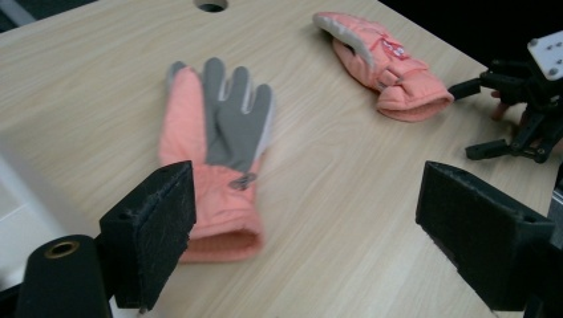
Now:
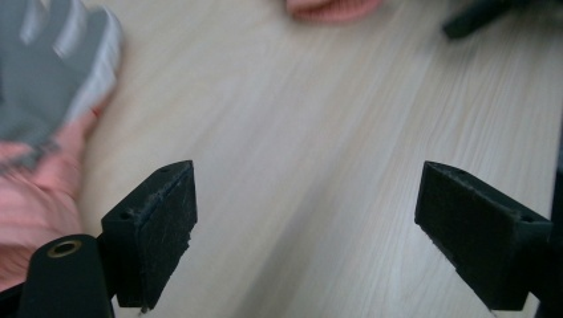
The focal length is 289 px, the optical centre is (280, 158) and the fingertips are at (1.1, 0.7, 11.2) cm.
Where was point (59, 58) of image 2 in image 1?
[243, 115]
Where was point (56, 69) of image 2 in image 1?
[245, 123]
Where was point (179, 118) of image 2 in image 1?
[305, 168]
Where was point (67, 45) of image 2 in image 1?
[245, 105]
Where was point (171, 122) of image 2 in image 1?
[300, 169]
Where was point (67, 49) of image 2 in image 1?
[246, 108]
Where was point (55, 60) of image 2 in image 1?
[242, 116]
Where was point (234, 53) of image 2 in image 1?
[339, 129]
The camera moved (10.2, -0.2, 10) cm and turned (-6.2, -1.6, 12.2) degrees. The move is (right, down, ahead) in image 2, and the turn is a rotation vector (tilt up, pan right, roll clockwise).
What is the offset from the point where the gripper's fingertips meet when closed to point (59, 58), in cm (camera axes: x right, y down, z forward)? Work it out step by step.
In image 1: (243, 115)
Lens distortion: small
With the camera's turn undone = (243, 115) rotated by (6.2, 1.6, -12.2) degrees = (239, 91)
Parallax in x = 239 - 59 = 180 px
Pixels from centre = 239 - 280 = -41 px
Depth = (focal length · move right - pixels from centre · move ahead) / parallax = (289 · 10.2 - (-41) · 10) / 180 = (2947.8 - (-410)) / 180 = 3357.8 / 180 = 18.7 cm
Right of the camera ≈ -14.5 cm
Down from the camera ≈ -6.5 cm
From the fingertips = (right, down, depth) - fingertips = (-14.5, -6.5, 18.7) - (1.1, 0.7, 11.2) = (-15.6, -7.2, 7.5) cm
Would the fingertips close on that exact spot? no
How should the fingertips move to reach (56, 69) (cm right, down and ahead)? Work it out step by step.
In image 1: (245, 123)
Lens distortion: small
With the camera's turn undone = (245, 123) rotated by (6.2, 1.6, -12.2) degrees = (243, 99)
Parallax in x = 243 - 56 = 187 px
Pixels from centre = 243 - 280 = -37 px
Depth = (focal length · move right - pixels from centre · move ahead) / parallax = (289 · 10.2 - (-37) · 10) / 187 = (2947.8 - (-370)) / 187 = 3317.8 / 187 = 17.7 cm
Right of the camera ≈ -13.9 cm
Down from the camera ≈ -5.6 cm
From the fingertips = (right, down, depth) - fingertips = (-13.9, -5.6, 17.7) - (1.1, 0.7, 11.2) = (-15.0, -6.3, 6.5) cm
Would the fingertips close on that exact spot? no
